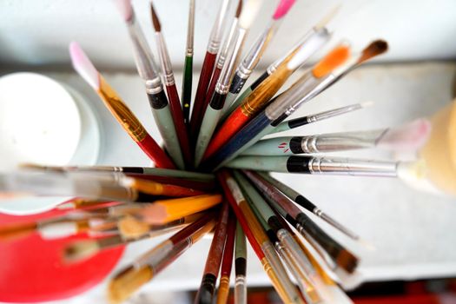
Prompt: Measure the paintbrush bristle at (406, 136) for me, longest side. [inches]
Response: about 1.0 in

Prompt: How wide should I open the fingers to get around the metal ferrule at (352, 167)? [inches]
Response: about 0.3 in

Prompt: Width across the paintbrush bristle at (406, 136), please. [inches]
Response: about 0.5 in

